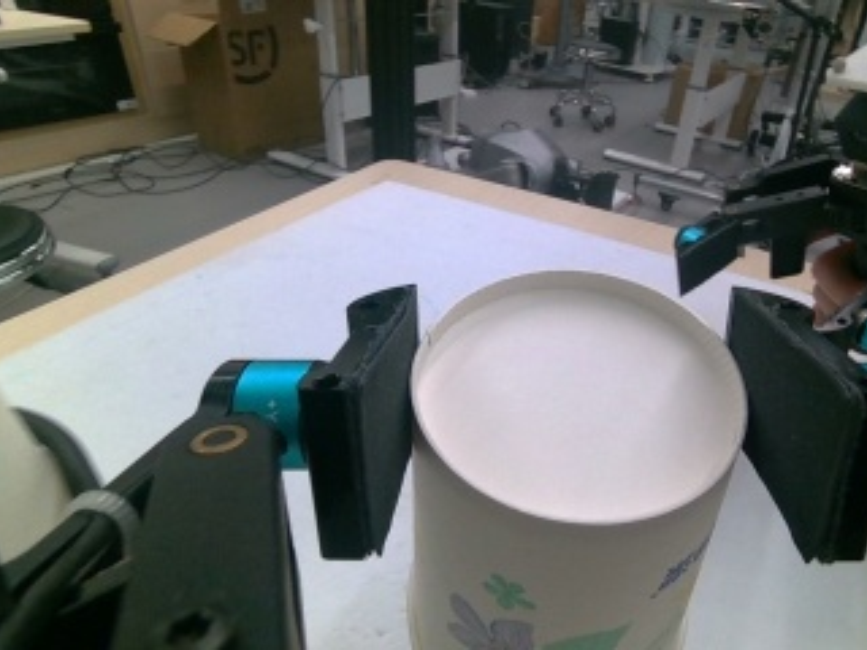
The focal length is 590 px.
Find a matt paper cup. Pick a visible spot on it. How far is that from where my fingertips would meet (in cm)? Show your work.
Where the fingertips would meet: at (570, 363), depth ~ 11.4 cm
Matt paper cup: at (581, 407), depth ~ 8.8 cm
Forward = object depth - fingertip depth = 8.8 - 11.4 = -2.6 cm
Right of the fingertips ~ -0.1 cm
Down from the fingertips ~ 0.5 cm
Total distance = sqrt(forward**2 + right**2 + down**2) = sqrt((-2.6)**2 + (-0.1)**2 + 0.5**2) = 2.6 cm
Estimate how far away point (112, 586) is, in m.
0.061
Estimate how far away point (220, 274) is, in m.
0.467
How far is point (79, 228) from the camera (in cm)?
183.2
